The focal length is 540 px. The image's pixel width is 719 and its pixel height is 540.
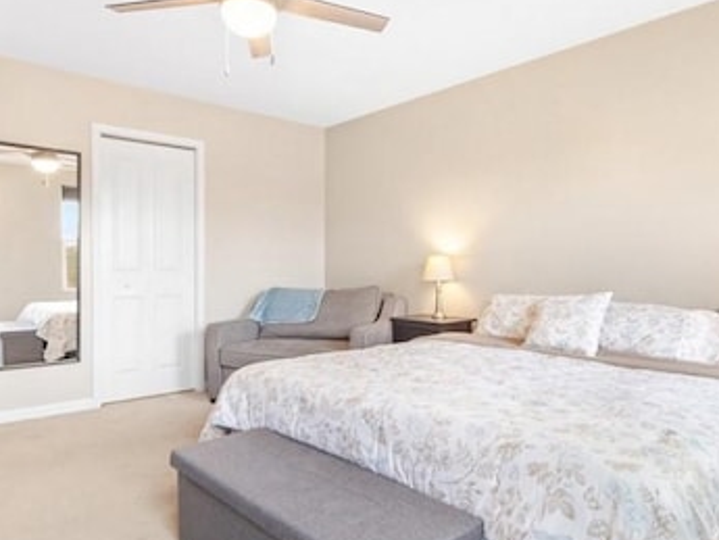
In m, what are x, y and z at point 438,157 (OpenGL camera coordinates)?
(0.68, 0.97, -4.67)

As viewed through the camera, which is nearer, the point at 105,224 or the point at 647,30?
the point at 647,30

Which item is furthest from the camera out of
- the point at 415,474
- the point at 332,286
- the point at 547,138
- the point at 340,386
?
the point at 332,286

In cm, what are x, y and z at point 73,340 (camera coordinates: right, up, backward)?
(-222, -55, -427)

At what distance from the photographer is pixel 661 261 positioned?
333 centimetres

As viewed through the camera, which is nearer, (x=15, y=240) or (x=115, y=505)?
(x=115, y=505)

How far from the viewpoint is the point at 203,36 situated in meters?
3.55

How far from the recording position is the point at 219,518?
1.91m

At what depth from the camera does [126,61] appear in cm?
398

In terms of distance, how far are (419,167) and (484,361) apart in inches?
98.5

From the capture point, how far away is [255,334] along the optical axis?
4.87m

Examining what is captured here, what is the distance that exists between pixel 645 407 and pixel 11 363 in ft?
13.4

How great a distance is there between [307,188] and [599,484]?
186 inches

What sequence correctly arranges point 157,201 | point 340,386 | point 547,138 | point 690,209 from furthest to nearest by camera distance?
point 157,201 > point 547,138 > point 690,209 > point 340,386

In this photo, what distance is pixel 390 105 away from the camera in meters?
5.07

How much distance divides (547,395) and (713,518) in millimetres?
706

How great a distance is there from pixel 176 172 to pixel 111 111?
2.28 feet

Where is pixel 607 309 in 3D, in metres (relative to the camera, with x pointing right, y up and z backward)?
(1.43, -0.23, -3.12)

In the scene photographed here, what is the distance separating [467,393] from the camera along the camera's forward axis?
6.98ft

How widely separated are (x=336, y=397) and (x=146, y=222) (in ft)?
10.4

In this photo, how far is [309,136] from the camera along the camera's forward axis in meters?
5.76

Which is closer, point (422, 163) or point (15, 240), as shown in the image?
point (15, 240)

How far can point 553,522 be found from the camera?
143cm
